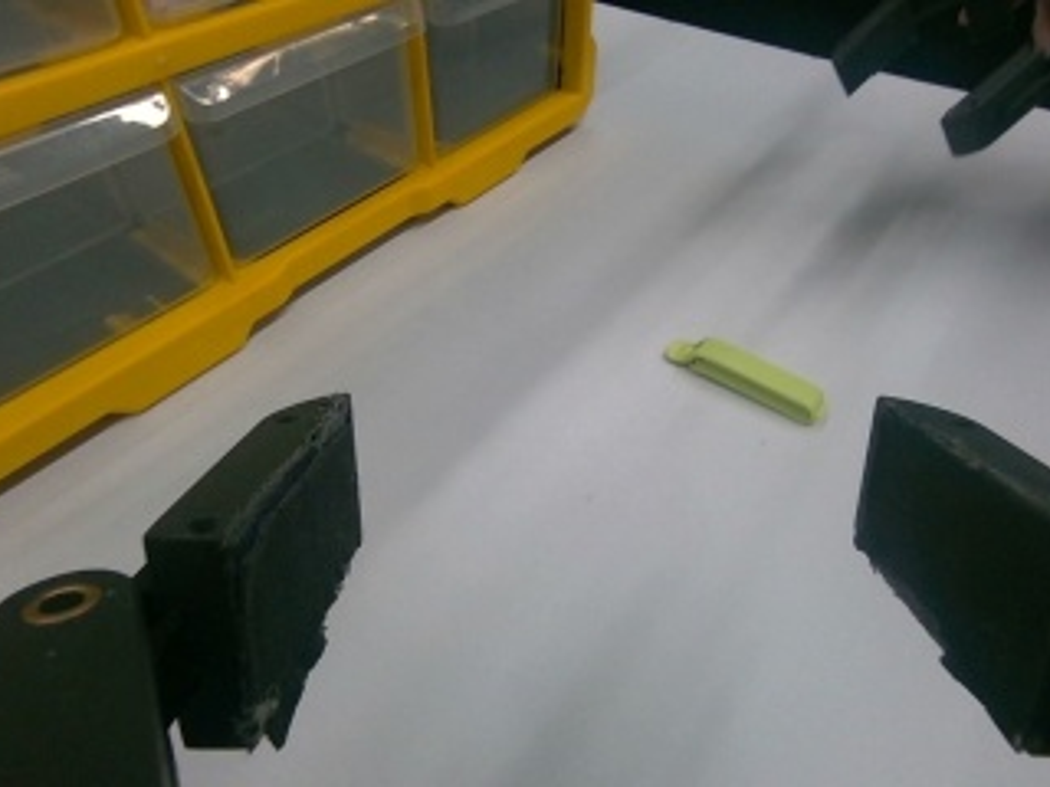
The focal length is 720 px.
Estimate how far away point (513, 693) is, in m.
0.208
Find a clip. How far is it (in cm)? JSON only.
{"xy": [746, 378], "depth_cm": 28.6}
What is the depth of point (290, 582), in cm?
7.6
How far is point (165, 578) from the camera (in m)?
0.067
